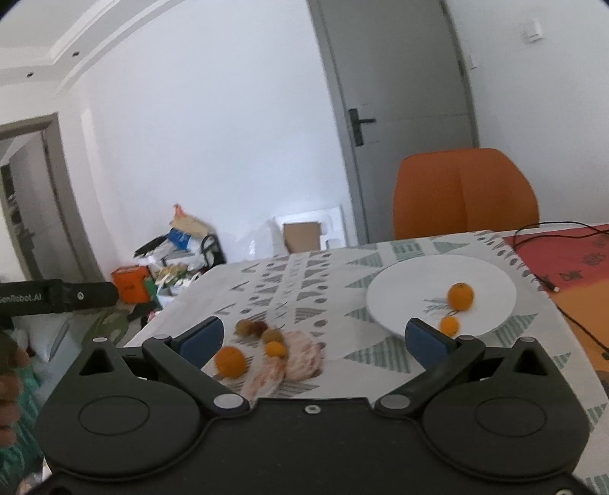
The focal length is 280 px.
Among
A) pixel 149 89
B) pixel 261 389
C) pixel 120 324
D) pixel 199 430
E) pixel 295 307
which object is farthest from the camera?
pixel 120 324

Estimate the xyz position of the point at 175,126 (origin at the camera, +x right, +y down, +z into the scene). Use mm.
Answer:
(-1025, -935, 1805)

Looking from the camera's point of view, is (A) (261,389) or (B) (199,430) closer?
(B) (199,430)

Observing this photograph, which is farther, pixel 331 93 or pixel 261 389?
pixel 331 93

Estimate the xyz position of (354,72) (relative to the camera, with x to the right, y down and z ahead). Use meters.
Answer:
(0.258, -1.098, 1.490)

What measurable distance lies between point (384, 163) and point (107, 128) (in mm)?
2346

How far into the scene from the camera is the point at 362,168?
172.3 cm

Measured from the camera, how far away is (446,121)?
1.51 meters

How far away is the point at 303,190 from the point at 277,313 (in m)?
1.50

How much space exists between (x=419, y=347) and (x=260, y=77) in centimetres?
193.7

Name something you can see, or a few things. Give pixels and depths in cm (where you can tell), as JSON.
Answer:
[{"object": "red mat", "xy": [570, 262]}, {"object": "black cable", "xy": [576, 322]}, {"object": "smaller orange fruit", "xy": [449, 325], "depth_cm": 30.0}, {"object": "pinkish net bag", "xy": [301, 361]}, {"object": "white plate", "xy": [411, 293], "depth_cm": 40.3}, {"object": "orange chair", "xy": [464, 190], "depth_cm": 79.0}]

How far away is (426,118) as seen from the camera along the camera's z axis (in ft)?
5.02

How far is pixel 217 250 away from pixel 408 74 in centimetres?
180.7

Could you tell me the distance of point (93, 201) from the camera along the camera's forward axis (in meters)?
2.13

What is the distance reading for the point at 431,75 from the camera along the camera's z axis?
4.637 ft

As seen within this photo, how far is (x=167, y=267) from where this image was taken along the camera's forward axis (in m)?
2.07

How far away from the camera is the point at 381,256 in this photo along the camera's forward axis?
56.2cm

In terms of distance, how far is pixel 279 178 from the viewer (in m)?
1.85
